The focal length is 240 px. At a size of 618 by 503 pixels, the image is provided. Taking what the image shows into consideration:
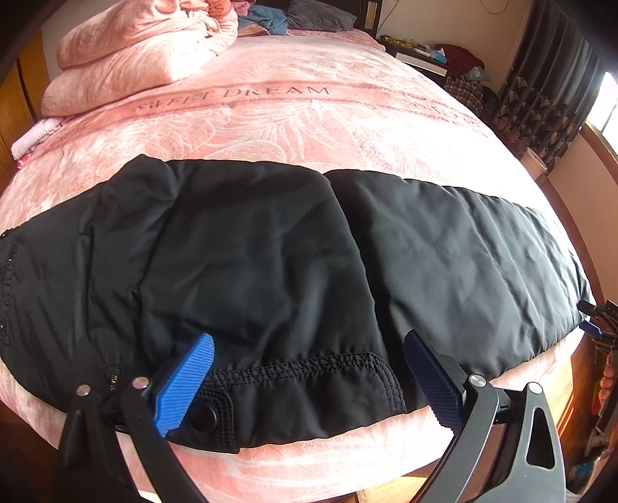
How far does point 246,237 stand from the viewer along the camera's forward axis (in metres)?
0.162

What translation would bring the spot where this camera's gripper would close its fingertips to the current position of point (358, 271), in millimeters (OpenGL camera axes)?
(34, 29, -26)

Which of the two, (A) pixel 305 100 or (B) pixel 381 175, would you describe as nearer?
(B) pixel 381 175

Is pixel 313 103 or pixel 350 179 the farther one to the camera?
pixel 313 103

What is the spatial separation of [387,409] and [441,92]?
0.904 meters

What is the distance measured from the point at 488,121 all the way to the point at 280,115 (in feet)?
8.110

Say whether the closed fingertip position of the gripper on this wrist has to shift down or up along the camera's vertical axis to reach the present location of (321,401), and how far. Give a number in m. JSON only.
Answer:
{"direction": "down", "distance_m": 0.042}

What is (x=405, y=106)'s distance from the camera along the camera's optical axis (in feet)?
1.266

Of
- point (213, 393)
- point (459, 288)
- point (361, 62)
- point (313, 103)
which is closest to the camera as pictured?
point (213, 393)

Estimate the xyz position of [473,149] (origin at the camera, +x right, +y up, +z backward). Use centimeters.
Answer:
(32.6, 22.3, -34.5)

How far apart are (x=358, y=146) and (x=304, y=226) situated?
0.178 m

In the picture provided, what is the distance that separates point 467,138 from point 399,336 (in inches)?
19.00

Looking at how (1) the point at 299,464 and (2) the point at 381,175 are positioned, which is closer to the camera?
(1) the point at 299,464

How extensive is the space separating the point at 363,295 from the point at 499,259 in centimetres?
16.6

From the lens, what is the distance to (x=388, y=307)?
0.148 meters

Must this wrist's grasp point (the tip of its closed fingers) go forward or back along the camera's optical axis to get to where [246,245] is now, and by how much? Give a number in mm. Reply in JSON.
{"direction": "forward", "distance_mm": 28}

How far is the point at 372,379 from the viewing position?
0.122 m

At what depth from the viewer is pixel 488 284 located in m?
0.166

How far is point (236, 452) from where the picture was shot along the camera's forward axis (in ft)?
0.325

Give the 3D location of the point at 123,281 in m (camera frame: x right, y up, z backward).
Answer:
(-0.131, -0.013, -0.130)

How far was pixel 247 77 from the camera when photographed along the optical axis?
15.86 inches

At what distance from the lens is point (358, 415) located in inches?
4.45

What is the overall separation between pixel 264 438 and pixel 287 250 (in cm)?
12.1

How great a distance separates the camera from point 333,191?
0.196 metres

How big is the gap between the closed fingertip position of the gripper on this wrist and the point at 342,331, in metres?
0.022

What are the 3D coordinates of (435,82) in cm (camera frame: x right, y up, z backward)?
(94.0, 133.7, -117.9)

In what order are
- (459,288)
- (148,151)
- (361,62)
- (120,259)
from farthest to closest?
(361,62) > (148,151) > (459,288) > (120,259)
